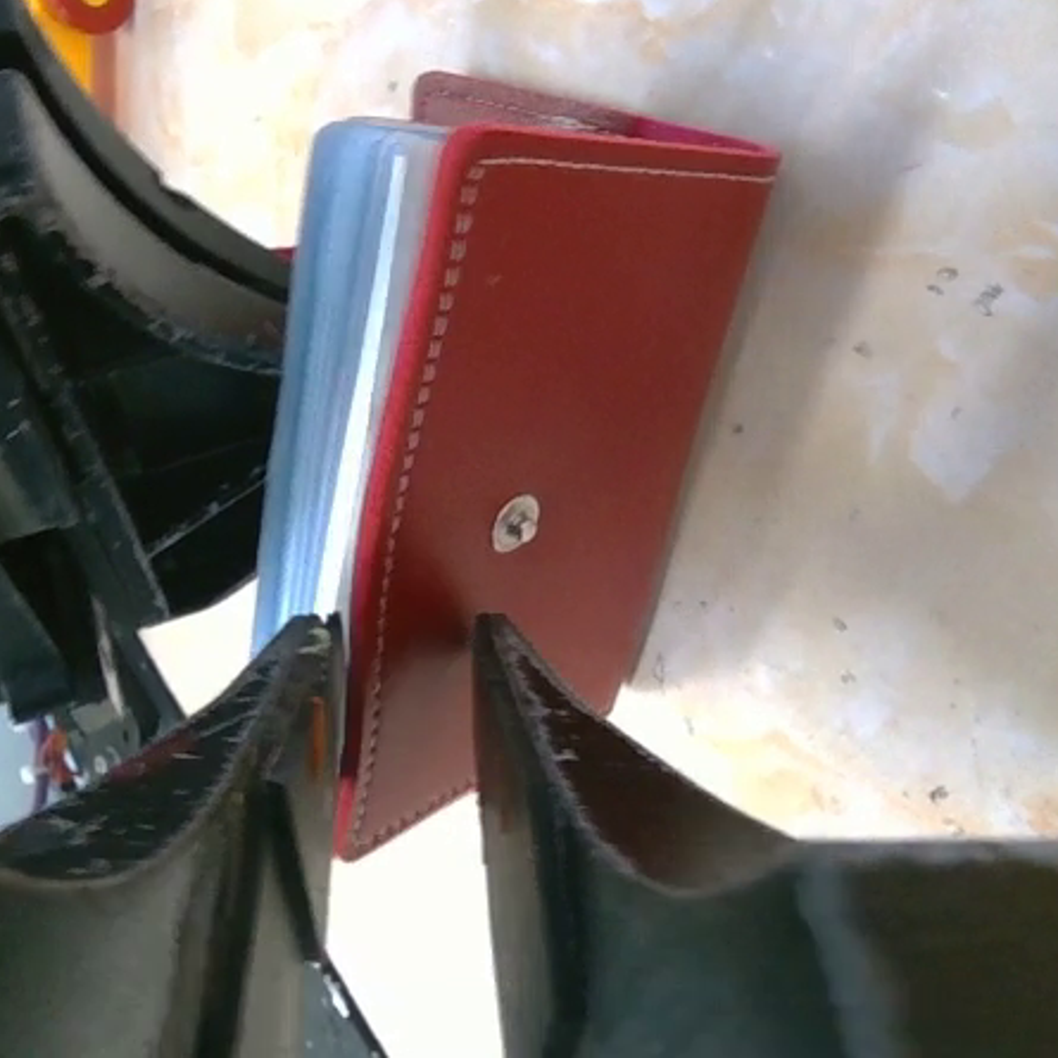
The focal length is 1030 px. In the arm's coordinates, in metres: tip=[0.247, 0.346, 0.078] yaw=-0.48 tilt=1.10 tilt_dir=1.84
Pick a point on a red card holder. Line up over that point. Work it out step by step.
Red card holder: pixel (593, 224)
Where the gripper would land: (413, 633)
Error right in the image ≈ 0.021 m
Error up in the image ≈ 0.058 m
Image right, in the arm's axes = (cos(yaw), sin(yaw)) = (cos(-0.48), sin(-0.48)) = (0.887, -0.462)
Image up, in the arm's axes = (-sin(yaw), cos(yaw)) = (0.462, 0.887)
Move = error right × image right + error up × image up = 0.021 × (0.887, -0.462) + 0.058 × (0.462, 0.887) = (0.045, 0.042) m
Target = tip + move = (0.247, 0.346) + (0.045, 0.042) = (0.292, 0.388) m
Distance to move = √(0.045² + 0.042²) = 0.062 m
Lined up already (within 0.02 m)? 0.062 ≥ 0.02, so no
